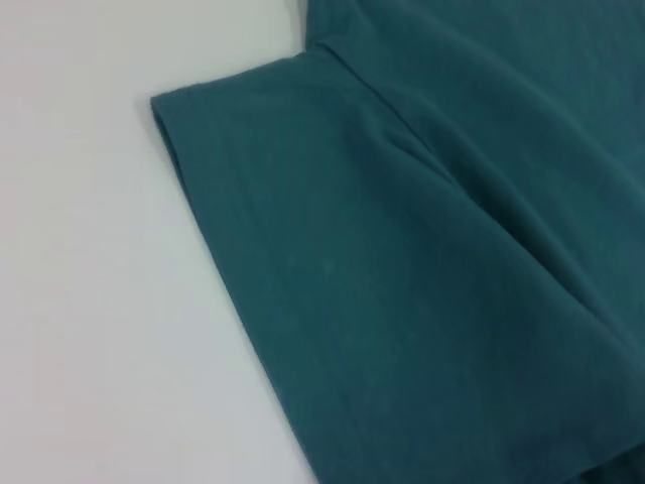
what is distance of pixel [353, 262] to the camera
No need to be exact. 23 cm
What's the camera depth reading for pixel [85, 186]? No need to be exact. 21 cm
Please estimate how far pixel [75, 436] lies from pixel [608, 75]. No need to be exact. 31 cm
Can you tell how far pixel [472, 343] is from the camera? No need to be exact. 23 cm
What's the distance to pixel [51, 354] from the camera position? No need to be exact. 18 cm
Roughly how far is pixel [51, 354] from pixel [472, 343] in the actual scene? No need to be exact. 14 cm
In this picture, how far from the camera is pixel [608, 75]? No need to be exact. 33 cm
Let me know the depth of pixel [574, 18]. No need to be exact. 35 cm
